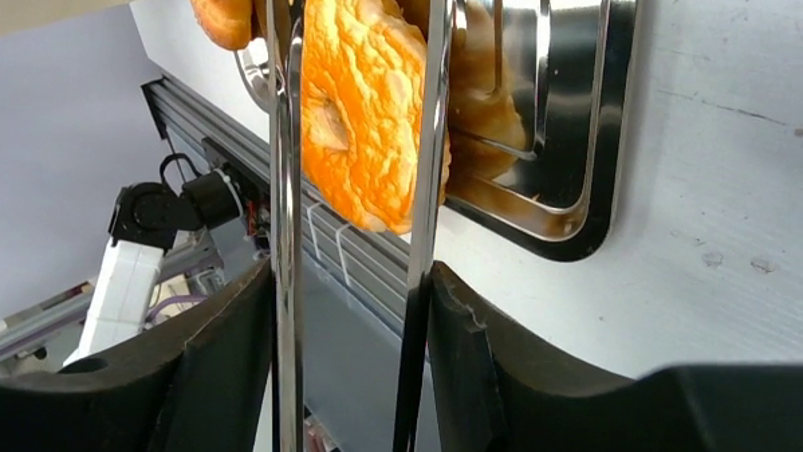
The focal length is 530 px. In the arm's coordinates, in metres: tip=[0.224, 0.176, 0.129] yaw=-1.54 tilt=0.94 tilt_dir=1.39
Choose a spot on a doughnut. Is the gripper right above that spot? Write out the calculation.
Doughnut: pixel (363, 54)
Spot straight below the gripper: (587, 143)
Error right in the image ≈ -0.103 m
Error up in the image ≈ 0.006 m
Image right, in the arm's axes = (cos(yaw), sin(yaw)) = (cos(-1.54), sin(-1.54)) = (0.031, -1.000)
Image up, in the arm's axes = (-sin(yaw), cos(yaw)) = (1.000, 0.031)
Move = error right · image right + error up · image up = -0.103 · (0.031, -1.000) + 0.006 · (1.000, 0.031) = (0.003, 0.103) m
New position = tip + move = (0.224, 0.176) + (0.003, 0.103) = (0.227, 0.279) m
Distance to move = √(0.003² + 0.103²) = 0.103 m
Lined up (within 0.02 m)? 0.103 ≥ 0.02, so no
